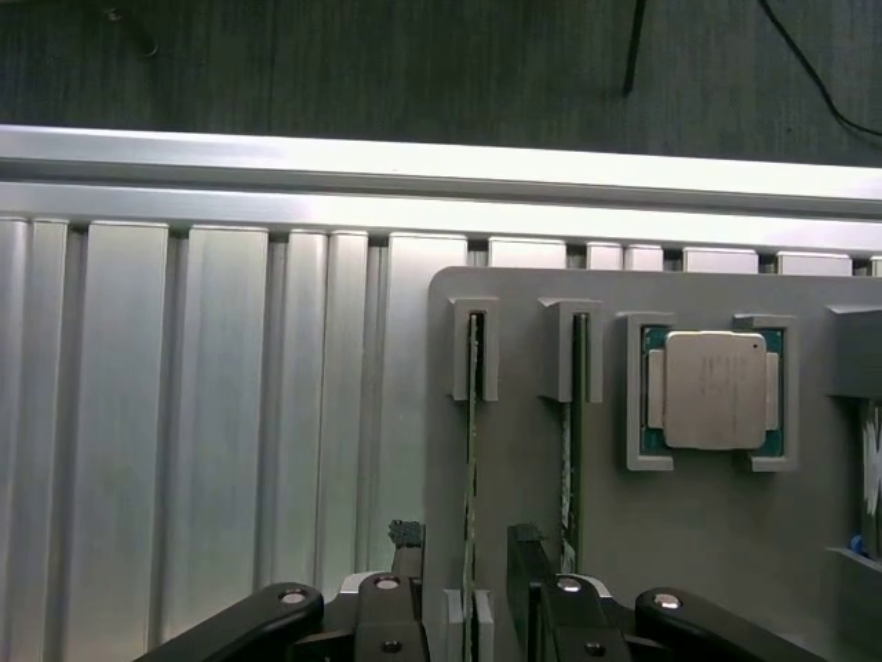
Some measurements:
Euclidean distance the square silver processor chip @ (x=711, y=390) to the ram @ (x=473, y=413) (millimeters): 89
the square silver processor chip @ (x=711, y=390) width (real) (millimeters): 38
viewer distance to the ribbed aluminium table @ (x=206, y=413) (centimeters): 21.1
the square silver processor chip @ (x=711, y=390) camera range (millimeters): 197
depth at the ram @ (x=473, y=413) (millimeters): 185
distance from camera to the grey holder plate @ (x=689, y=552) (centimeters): 20.8
